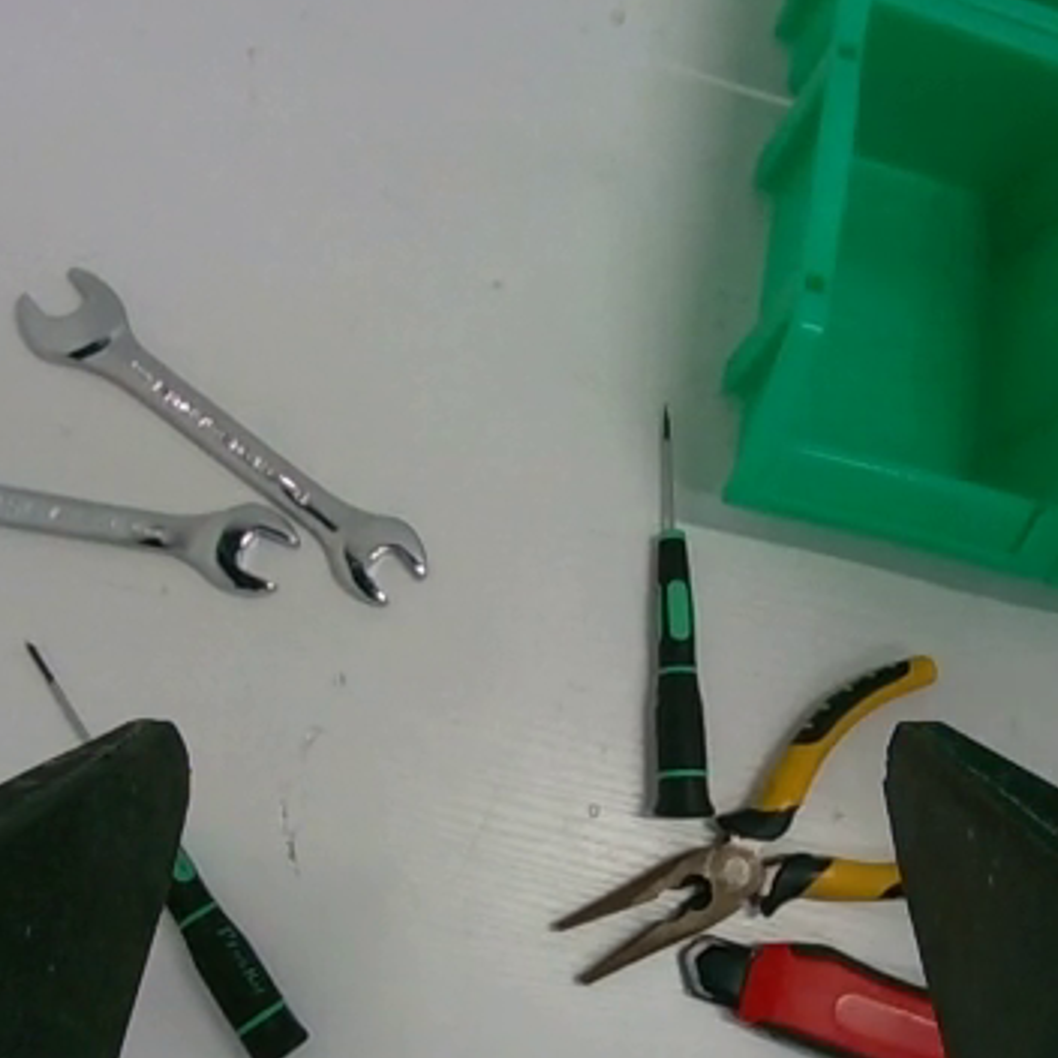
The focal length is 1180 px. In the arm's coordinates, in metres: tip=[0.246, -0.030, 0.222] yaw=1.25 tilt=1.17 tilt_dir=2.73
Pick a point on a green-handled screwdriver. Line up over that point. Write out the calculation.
Green-handled screwdriver: at (680, 795)
Spot straight below the gripper: (400, 868)
Error right in the picture ≈ 0.087 m
Error up in the picture ≈ 0.024 m
Picture right, in the arm's axes = (cos(yaw), sin(yaw)) = (cos(1.25), sin(1.25)) = (0.315, 0.949)
Picture up, in the arm's axes = (-sin(yaw), cos(yaw)) = (-0.949, 0.315)
Move = error right × picture right + error up × picture up = 0.087 × (0.315, 0.949) + 0.024 × (-0.949, 0.315) = (0.005, 0.090) m
New position = tip + move = (0.246, -0.030) + (0.005, 0.090) = (0.251, 0.060) m
Length of the move = √(0.005² + 0.090²) = 0.090 m
Lined up to begin with (within 0.02 m)? 0.090 ≥ 0.02, so no
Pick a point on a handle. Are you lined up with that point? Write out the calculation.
Handle: at (232, 975)
Spot straight below the gripper: (400, 868)
Error right in the picture ≈ -0.047 m
Error up in the picture ≈ -0.031 m
Picture right, in the arm's axes = (cos(yaw), sin(yaw)) = (cos(1.25), sin(1.25)) = (0.315, 0.949)
Picture up, in the arm's axes = (-sin(yaw), cos(yaw)) = (-0.949, 0.315)
Move = error right × picture right + error up × picture up = -0.047 × (0.315, 0.949) + (-0.031) × (-0.949, 0.315) = (0.015, -0.054) m
New position = tip + move = (0.246, -0.030) + (0.015, -0.054) = (0.261, -0.084) m
Length of the move = √(0.015² + (-0.054)²) = 0.056 m
Lined up (within 0.02 m)? 0.056 ≥ 0.02, so no
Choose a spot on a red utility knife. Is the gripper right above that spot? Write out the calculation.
Red utility knife: at (801, 993)
Spot straight below the gripper: (400, 868)
Error right in the picture ≈ 0.124 m
Error up in the picture ≈ -0.038 m
Picture right, in the arm's axes = (cos(yaw), sin(yaw)) = (cos(1.25), sin(1.25)) = (0.315, 0.949)
Picture up, in the arm's axes = (-sin(yaw), cos(yaw)) = (-0.949, 0.315)
Move = error right × picture right + error up × picture up = 0.124 × (0.315, 0.949) + (-0.038) × (-0.949, 0.315) = (0.075, 0.106) m
New position = tip + move = (0.246, -0.030) + (0.075, 0.106) = (0.321, 0.076) m
Length of the move = √(0.075² + 0.106²) = 0.130 m
Lined up (within 0.02 m)? 0.130 ≥ 0.02, so no
